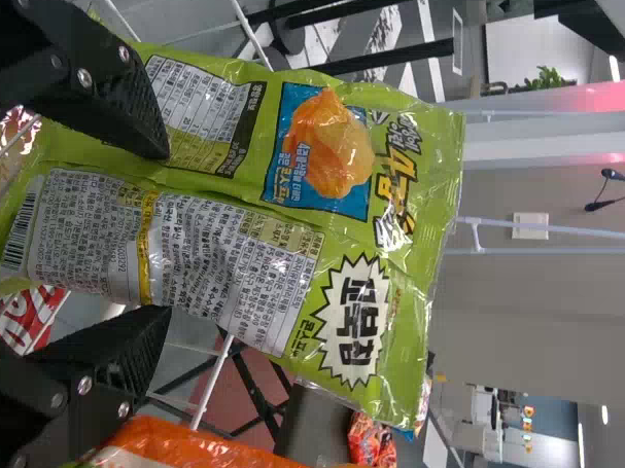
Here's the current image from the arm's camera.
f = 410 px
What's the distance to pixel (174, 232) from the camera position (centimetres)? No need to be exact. Pixel (174, 232) sits about 17 centimetres away.
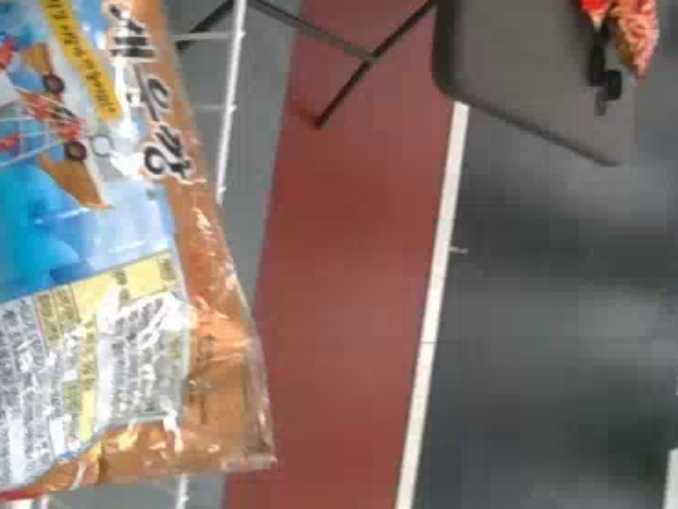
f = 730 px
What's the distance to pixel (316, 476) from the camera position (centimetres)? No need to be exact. Pixel (316, 476) sits about 214 centimetres away.
